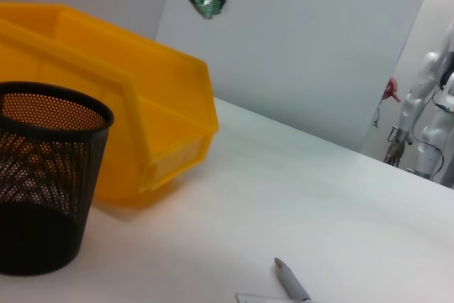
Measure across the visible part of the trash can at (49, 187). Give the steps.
Real size ≈ 12.8 cm
Opposite edges: (49, 85), (49, 271)
Size in pixels = 271 - 85 = 186 px
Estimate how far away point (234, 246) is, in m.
0.45
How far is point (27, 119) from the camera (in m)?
0.37
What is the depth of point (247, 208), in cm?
52.1
